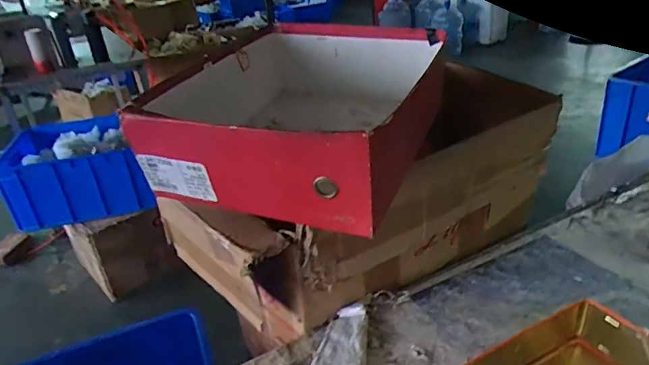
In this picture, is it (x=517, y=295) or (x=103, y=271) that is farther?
(x=103, y=271)

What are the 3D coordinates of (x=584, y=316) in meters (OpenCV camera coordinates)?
(0.289, 0.149, 0.534)

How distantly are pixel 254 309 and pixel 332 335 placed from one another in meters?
0.11

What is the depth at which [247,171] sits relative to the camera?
1.574 feet

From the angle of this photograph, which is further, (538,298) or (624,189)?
(624,189)

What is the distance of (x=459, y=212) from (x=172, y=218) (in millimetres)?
414

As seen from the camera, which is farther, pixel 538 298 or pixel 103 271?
pixel 103 271

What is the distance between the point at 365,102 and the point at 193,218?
11.56 inches

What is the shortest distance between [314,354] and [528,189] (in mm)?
444

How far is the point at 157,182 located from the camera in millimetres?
538

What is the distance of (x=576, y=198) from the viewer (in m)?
0.95

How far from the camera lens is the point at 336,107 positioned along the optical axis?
733 mm

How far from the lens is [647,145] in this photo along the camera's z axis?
110.8cm

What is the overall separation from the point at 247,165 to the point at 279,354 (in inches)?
10.38

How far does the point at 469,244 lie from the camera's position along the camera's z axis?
0.76 metres

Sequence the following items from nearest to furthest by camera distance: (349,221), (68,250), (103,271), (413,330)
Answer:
(349,221)
(413,330)
(103,271)
(68,250)

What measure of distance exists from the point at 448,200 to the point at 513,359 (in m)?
0.22

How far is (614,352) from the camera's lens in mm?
532

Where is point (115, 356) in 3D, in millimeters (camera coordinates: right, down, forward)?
(-436, 364, 1006)

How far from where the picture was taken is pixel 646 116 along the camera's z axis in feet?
4.21

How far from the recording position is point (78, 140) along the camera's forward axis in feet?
6.94

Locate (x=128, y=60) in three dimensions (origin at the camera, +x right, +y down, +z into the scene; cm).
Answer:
(-94.6, -58.8, 232.5)

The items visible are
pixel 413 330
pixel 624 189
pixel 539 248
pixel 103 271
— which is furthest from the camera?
pixel 103 271
